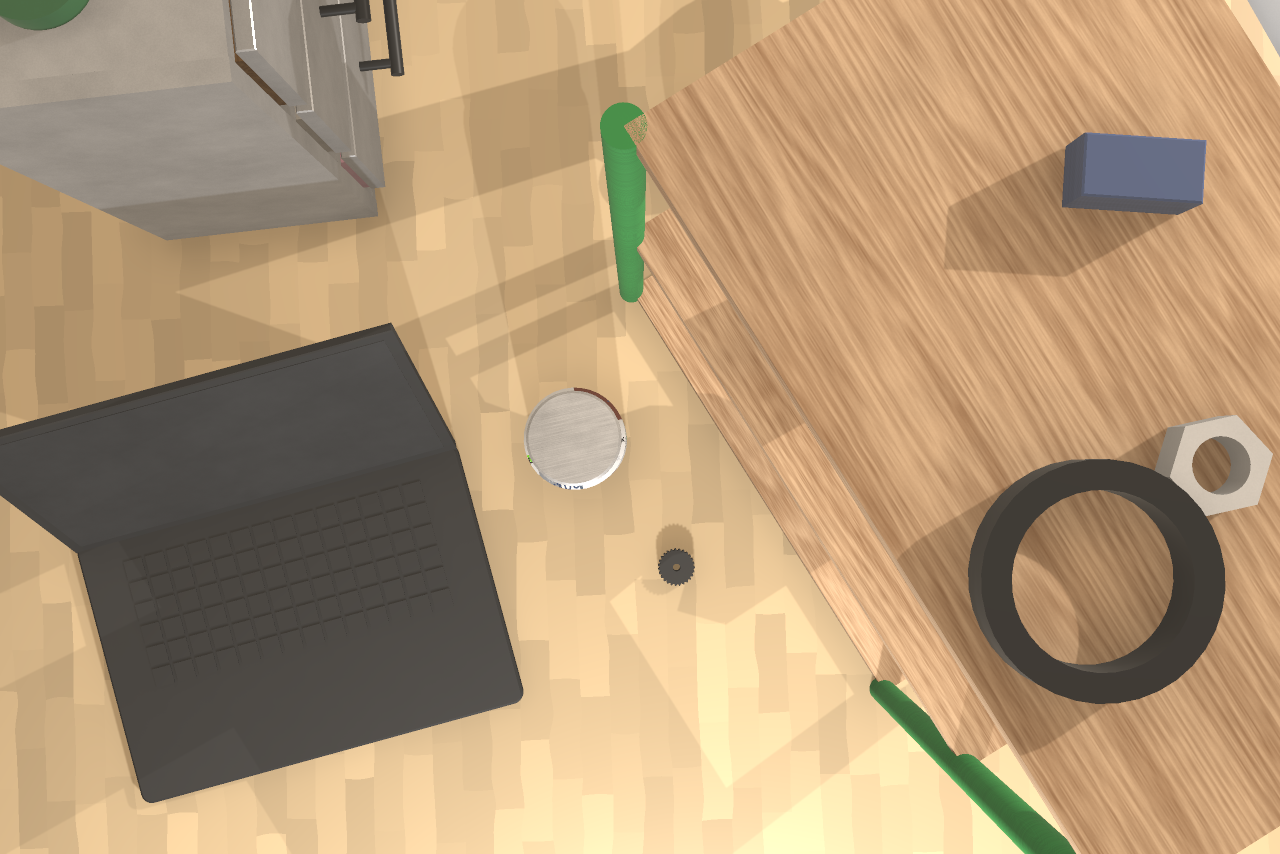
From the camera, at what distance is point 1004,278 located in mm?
627

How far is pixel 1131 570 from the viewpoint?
2.050ft

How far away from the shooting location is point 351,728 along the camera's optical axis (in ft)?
4.056

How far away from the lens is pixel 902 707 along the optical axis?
111.2 centimetres

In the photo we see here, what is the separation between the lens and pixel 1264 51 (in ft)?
4.135

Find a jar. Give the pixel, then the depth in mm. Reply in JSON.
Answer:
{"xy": [575, 438], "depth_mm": 1118}

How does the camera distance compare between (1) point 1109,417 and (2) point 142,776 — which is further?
(2) point 142,776

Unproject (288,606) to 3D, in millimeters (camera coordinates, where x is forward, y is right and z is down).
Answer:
(1238, -301, 154)

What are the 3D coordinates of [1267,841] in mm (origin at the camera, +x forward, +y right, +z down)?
(1247, 541, 357)

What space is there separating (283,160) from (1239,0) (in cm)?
83.3

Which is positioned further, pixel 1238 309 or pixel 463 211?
pixel 463 211

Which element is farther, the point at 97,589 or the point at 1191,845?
the point at 97,589

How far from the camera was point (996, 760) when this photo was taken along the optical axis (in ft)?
4.094

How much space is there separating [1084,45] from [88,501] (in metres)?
0.863

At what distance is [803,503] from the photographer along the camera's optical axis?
930 mm

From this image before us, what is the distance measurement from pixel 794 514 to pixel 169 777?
0.579 meters

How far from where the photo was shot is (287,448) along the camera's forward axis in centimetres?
116.9

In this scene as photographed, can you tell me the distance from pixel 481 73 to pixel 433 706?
54.9cm
